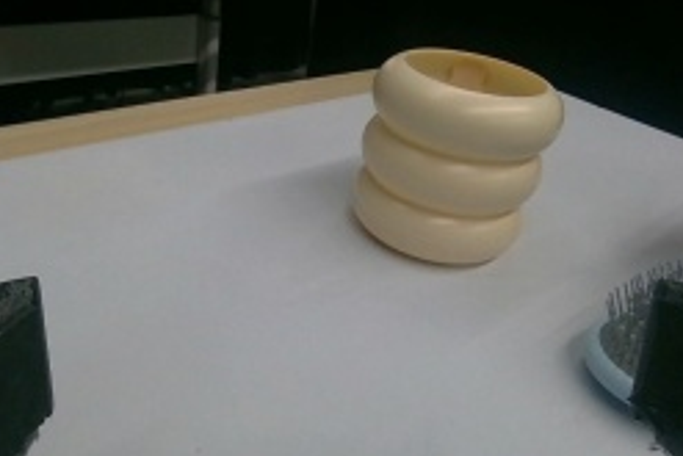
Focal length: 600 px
Which way should the camera pan to push the cream holder at [465, 125] further from the centre of the view, left or right?
Answer: Left.
If you ran np.flipud on the photo, which side would the cream holder at [465, 125] appear on, right or left?
Answer: Right.
